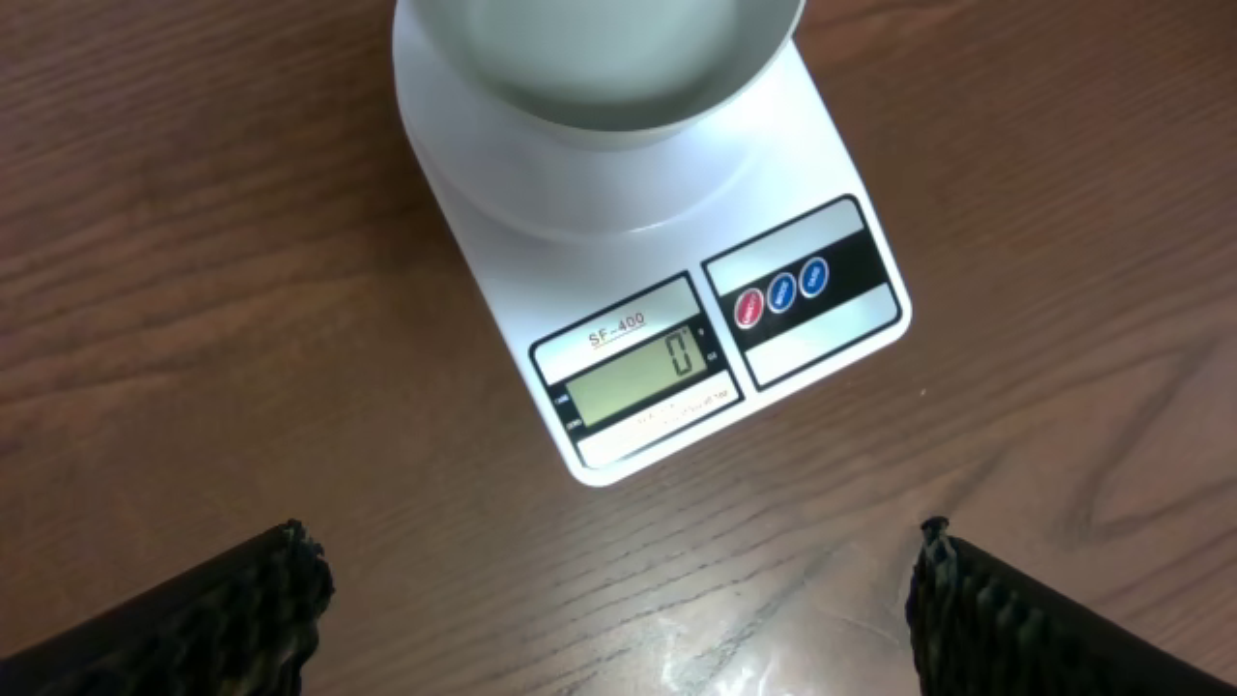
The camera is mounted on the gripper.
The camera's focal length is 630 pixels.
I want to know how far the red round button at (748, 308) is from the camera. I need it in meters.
0.244 meters.

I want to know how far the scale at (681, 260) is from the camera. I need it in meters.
0.239 meters.

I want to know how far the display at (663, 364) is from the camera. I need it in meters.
0.241 meters.

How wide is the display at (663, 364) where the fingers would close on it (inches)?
0.7 inches.

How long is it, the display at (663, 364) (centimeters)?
5.2 centimeters.

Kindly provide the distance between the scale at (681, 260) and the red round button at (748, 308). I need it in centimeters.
3.2 centimeters.

